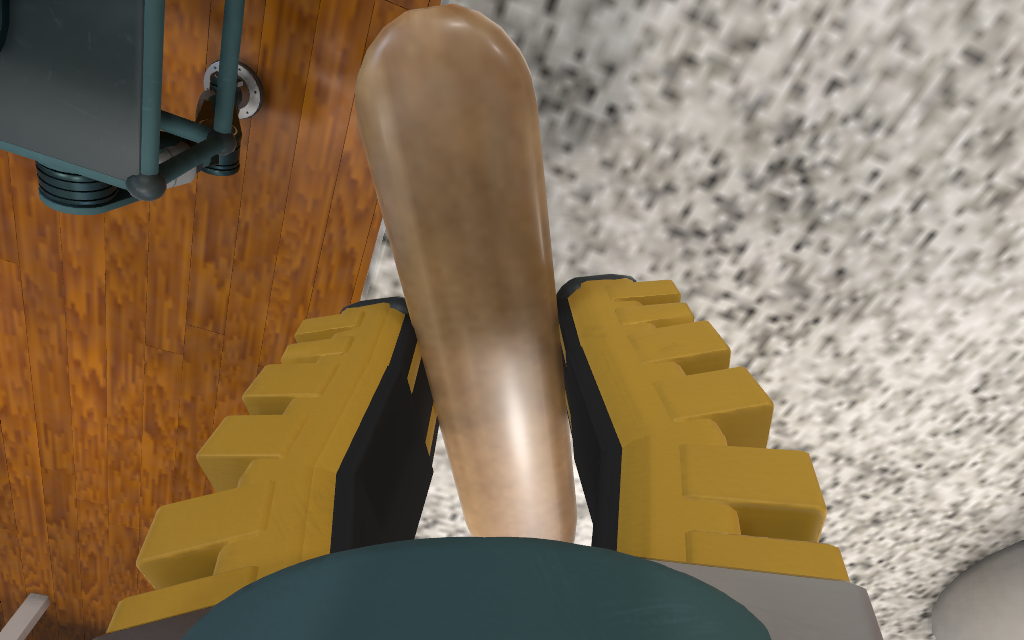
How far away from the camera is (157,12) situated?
46.9cm

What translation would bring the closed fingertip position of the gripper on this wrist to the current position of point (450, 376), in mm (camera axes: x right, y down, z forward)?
(-9, 0, -2)

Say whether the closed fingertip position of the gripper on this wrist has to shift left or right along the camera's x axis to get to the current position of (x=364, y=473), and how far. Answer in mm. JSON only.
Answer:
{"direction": "left", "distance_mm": 18}

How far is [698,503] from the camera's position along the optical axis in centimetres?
6.5

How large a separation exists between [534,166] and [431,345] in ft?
0.138

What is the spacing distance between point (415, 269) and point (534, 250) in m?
0.022

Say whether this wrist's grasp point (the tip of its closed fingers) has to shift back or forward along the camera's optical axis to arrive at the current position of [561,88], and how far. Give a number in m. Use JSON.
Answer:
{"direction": "forward", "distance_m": 0.024}

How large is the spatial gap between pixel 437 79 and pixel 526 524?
0.353ft

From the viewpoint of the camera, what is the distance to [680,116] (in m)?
0.146

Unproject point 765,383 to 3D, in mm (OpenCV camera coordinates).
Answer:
(90, 23, 194)

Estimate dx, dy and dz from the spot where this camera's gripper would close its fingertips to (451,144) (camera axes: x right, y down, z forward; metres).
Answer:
(-0.006, -0.041, -0.029)

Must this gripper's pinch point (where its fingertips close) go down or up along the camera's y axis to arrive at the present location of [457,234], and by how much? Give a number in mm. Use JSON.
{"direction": "up", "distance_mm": 27}

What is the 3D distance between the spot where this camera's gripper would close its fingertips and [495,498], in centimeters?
3.7

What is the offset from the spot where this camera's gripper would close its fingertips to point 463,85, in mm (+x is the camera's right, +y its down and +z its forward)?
(-4, -48, -34)

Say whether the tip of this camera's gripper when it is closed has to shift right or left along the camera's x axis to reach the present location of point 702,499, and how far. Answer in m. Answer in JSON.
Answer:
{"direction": "right", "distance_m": 0.027}

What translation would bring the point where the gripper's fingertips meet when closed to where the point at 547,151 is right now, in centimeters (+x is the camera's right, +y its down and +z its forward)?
(1.3, -5.9, 3.3)

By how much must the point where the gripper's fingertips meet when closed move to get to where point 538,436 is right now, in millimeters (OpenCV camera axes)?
(10, 15, 7)

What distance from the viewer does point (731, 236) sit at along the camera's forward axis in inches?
6.46

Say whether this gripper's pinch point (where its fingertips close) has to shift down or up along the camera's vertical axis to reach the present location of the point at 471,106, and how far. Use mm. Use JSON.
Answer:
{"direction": "up", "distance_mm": 46}

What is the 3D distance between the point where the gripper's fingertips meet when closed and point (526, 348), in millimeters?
11
